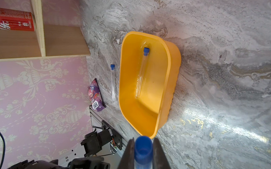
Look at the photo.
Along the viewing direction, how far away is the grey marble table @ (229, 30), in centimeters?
18.7
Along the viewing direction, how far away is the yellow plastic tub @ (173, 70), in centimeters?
23.5
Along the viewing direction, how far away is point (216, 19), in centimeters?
19.7
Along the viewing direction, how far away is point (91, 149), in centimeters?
54.8
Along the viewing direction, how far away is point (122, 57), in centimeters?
33.1
